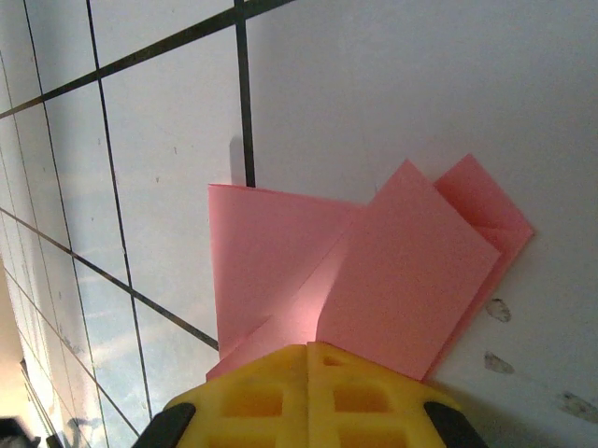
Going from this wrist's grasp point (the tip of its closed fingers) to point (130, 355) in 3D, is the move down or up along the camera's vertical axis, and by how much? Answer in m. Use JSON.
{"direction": "down", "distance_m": 0.036}

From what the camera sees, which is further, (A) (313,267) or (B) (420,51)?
(A) (313,267)

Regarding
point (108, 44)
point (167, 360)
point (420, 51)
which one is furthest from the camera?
point (167, 360)

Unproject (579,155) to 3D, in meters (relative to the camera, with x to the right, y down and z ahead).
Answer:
(0.038, -0.010, 0.049)

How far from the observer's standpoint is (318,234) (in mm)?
83

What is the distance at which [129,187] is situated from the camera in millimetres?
156

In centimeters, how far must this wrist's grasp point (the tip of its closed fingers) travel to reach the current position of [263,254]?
3.0

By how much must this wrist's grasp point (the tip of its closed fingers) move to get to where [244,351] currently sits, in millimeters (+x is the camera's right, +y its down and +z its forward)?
(-19, 3, 18)

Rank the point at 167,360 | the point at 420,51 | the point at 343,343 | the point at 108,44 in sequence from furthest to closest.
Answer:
1. the point at 167,360
2. the point at 108,44
3. the point at 343,343
4. the point at 420,51

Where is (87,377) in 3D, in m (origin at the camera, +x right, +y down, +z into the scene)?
(-0.168, 0.119, 0.290)

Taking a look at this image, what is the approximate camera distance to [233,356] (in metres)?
0.116

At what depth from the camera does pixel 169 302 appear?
0.151 metres

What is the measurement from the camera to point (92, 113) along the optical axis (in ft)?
0.561

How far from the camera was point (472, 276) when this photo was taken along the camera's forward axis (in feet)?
0.198

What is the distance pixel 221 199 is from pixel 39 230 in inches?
11.15

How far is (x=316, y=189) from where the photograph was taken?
0.271 ft

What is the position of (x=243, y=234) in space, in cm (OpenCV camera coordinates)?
(-1.5, 0.2, 10.2)

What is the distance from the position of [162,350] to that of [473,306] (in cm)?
14.6

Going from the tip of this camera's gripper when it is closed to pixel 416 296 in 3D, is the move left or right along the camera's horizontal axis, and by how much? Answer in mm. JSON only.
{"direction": "right", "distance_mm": 20}

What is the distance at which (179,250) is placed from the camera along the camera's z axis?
13.5 centimetres

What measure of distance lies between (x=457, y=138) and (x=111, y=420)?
301 mm

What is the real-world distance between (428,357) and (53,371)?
47.0 cm

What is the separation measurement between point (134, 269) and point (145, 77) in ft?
0.287

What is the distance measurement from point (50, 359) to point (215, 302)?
399 mm

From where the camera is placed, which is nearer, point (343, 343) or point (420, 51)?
point (420, 51)

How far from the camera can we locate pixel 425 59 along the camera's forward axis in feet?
0.198
